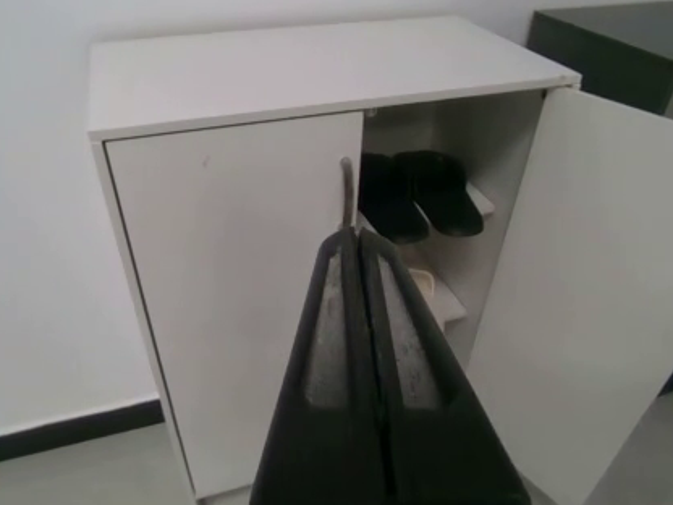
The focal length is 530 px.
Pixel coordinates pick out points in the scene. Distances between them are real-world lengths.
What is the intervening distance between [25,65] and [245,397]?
0.451 meters

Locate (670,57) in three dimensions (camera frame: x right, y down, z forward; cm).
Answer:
(35.9, -21.0, 59.0)

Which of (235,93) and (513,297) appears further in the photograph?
(513,297)

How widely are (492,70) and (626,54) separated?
0.223 metres

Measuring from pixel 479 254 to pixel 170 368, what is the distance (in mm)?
435

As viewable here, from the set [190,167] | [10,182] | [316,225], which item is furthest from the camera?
[10,182]

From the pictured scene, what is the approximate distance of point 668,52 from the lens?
1.974ft

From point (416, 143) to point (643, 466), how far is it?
0.747 meters

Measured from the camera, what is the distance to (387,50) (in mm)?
561

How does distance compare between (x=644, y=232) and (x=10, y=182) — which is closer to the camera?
(x=644, y=232)

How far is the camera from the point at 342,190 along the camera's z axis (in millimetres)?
504

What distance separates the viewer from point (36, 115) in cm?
60.6

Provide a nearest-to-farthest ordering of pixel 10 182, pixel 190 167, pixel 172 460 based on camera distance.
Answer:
pixel 190 167, pixel 10 182, pixel 172 460

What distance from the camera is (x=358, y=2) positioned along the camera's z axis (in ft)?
2.178

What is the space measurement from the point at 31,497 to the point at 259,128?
0.802 meters

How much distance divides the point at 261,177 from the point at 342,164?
0.075 m

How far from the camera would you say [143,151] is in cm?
40.7

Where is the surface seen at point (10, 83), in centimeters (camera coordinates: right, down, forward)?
(-36.4, -18.9, 57.9)

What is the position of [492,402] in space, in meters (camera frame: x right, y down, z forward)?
(0.226, 0.219, 0.775)

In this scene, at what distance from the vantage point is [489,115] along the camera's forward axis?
26.06 inches

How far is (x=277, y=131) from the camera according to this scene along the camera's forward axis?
0.443 metres

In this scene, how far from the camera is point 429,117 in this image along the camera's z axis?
0.794 m

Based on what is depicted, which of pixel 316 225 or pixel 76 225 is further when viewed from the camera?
pixel 76 225
